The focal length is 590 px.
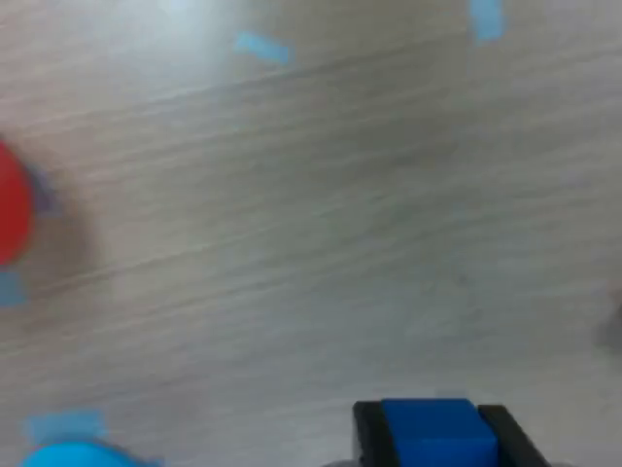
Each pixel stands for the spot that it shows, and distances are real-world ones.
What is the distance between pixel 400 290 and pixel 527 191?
0.072 m

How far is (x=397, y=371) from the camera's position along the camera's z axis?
29.7 cm

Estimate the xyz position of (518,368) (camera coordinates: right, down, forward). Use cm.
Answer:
(10.1, 6.5, 29.1)

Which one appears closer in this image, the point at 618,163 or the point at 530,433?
the point at 618,163

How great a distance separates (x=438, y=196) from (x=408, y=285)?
1.79 inches

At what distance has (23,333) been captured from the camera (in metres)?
0.307

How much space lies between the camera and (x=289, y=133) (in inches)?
10.43

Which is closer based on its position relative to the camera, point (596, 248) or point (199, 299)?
point (596, 248)

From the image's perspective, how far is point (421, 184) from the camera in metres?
0.267

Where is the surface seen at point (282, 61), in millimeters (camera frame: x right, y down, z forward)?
(-12, -74, 256)

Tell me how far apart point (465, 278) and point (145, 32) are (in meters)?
0.180

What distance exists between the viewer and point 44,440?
1.073ft

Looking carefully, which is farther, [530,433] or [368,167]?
[530,433]

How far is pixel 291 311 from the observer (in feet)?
0.956

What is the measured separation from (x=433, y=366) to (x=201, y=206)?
138mm

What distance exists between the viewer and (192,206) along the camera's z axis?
279mm

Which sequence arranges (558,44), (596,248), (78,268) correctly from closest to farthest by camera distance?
1. (558,44)
2. (596,248)
3. (78,268)

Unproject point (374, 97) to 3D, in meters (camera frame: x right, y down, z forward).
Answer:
(0.028, -0.059, 0.257)

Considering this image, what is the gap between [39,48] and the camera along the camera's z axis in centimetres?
26.2

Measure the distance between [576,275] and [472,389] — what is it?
2.94 inches

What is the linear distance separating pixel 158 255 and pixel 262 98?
0.091 metres

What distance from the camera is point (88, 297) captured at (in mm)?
298

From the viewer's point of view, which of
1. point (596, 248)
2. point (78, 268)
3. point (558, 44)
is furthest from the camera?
point (78, 268)
